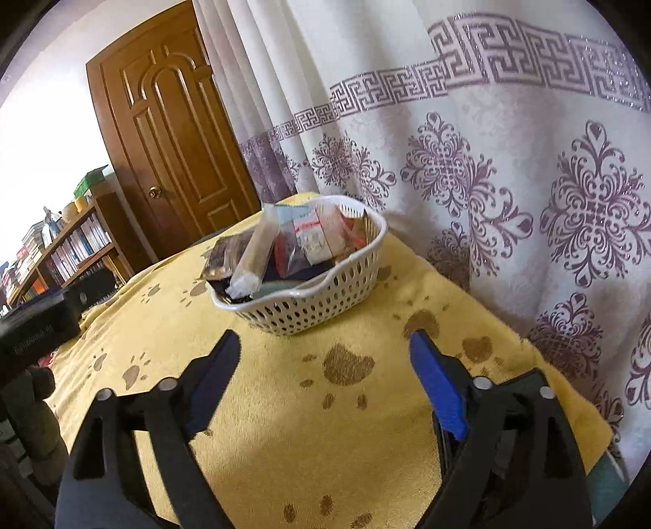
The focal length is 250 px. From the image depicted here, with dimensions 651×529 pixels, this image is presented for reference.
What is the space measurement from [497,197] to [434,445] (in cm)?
16.3

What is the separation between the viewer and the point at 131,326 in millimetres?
349

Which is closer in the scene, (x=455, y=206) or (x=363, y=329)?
(x=363, y=329)

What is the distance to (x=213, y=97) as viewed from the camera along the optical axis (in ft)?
3.443

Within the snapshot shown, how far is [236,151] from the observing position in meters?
1.228

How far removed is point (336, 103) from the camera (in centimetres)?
29.8

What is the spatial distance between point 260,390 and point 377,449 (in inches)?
4.35

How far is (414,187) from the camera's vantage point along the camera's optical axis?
12.47 inches

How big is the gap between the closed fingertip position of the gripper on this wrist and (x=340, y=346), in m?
0.083

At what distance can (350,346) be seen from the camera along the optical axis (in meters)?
0.201

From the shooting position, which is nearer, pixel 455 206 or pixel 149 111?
pixel 455 206

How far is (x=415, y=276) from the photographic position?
227 millimetres

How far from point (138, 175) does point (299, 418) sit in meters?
1.541

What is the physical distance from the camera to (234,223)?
4.585ft

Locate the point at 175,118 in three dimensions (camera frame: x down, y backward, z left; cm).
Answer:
(-82.4, -103.1, 81.8)

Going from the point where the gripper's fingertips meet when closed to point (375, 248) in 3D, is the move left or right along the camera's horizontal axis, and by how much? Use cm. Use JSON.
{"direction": "right", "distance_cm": 3.8}

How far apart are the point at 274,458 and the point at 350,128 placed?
371 mm

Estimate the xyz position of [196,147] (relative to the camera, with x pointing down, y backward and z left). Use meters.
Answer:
(-0.658, -1.149, 0.702)

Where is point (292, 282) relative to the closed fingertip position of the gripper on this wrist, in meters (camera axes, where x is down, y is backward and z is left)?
(-0.025, -0.055, 0.024)

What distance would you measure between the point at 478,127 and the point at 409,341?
16.1cm

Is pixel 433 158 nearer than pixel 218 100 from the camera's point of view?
Yes

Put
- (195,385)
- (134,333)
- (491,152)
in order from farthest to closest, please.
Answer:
(134,333)
(491,152)
(195,385)

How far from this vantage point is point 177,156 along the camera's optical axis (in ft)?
3.703

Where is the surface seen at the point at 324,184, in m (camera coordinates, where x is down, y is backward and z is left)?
(-0.200, -0.590, -0.004)

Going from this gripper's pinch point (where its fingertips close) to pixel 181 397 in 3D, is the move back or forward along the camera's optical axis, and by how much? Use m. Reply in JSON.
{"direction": "back", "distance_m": 0.066}

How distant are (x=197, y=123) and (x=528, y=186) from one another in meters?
1.474

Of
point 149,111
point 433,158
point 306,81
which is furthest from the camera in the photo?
point 149,111
